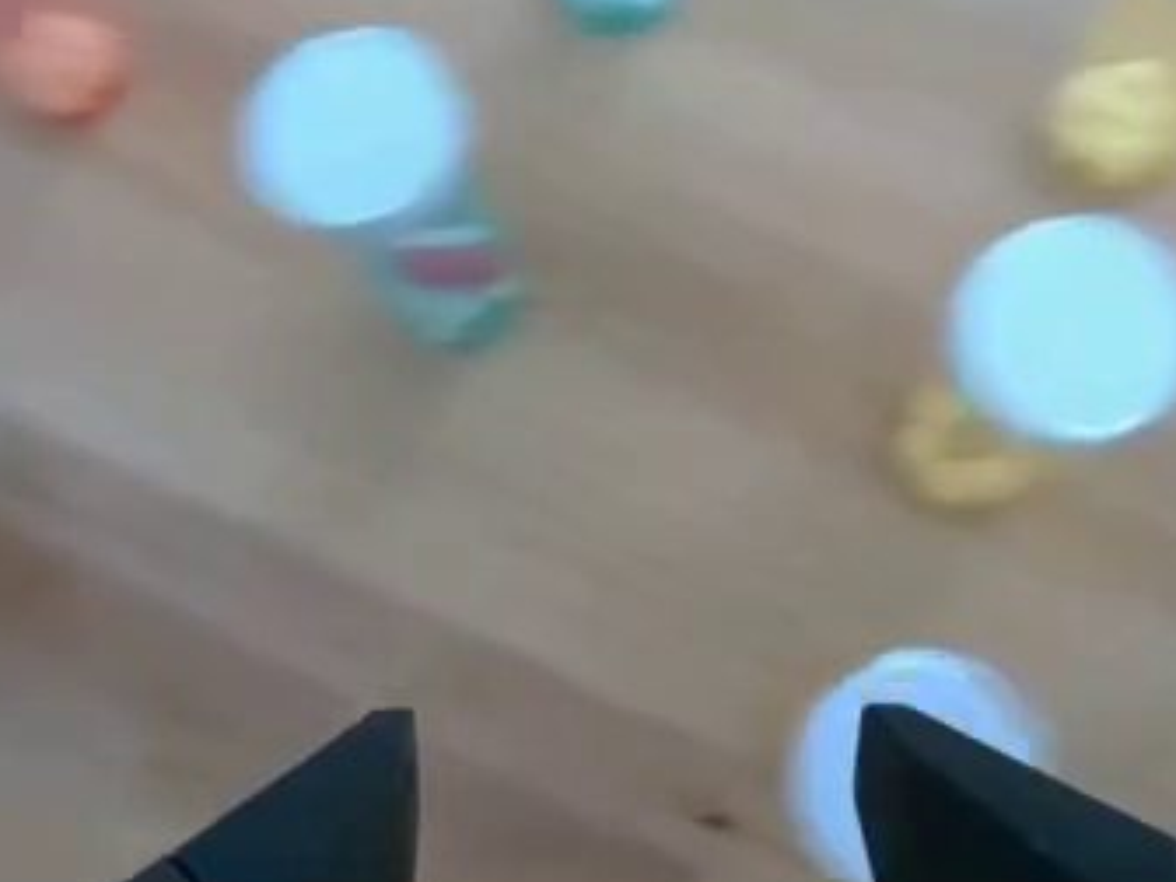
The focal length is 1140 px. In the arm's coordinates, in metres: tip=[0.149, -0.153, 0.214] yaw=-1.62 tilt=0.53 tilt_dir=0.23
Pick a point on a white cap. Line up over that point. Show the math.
White cap: pixel (1072, 316)
Where the gripper would land: (689, 743)
Error right in the image ≈ 0.046 m
Error up in the image ≈ 0.048 m
Image right, in the arm's axes = (cos(yaw), sin(yaw)) = (cos(-1.62), sin(-1.62)) = (-0.049, -0.999)
Image up, in the arm's axes = (-sin(yaw), cos(yaw)) = (0.999, -0.049)
Move = error right * image right + error up * image up = 0.046 * (-0.049, -0.999) + 0.048 * (0.999, -0.049) = (0.046, -0.048) m
Goal = tip + move = (0.149, -0.153) + (0.046, -0.048) = (0.195, -0.201) m
Distance to move = sqrt(0.046^2 + (-0.048)^2) = 0.066 m
Lined up before moving (within 0.02 m)? 0.066 >= 0.02, so no
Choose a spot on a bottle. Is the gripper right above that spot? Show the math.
Bottle: pixel (358, 103)
Where the gripper would land: (689, 743)
Error right in the image ≈ -0.037 m
Error up in the image ≈ 0.080 m
Image right, in the arm's axes = (cos(yaw), sin(yaw)) = (cos(-1.62), sin(-1.62)) = (-0.049, -0.999)
Image up, in the arm's axes = (-sin(yaw), cos(yaw)) = (0.999, -0.049)
Move = error right * image right + error up * image up = -0.037 * (-0.049, -0.999) + 0.080 * (0.999, -0.049) = (0.082, 0.033) m
Goal = tip + move = (0.149, -0.153) + (0.082, 0.033) = (0.231, -0.120) m
Distance to move = sqrt(0.082^2 + 0.033^2) = 0.088 m
Lined up (within 0.02 m)? 0.088 >= 0.02, so no
